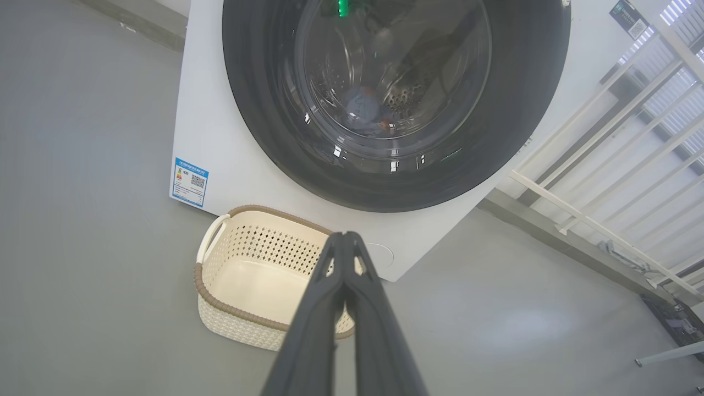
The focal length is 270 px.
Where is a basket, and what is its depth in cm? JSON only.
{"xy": [255, 263], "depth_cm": 56.9}
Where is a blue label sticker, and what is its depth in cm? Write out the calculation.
Location: (189, 175)
Edge pixels: (173, 179), (206, 185)
Size in the image = √((206 - 173)² + (185 - 179)²) = 34 px
Physical size ≈ 7.0 cm
Depth = focal length · physical size / size in the image = 270 · 7.0 / 34 = 55.6 cm
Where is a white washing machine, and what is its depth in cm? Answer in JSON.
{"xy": [292, 119], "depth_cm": 42.7}
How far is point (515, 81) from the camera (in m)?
0.372
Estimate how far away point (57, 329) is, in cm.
34.6
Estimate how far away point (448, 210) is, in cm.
54.4
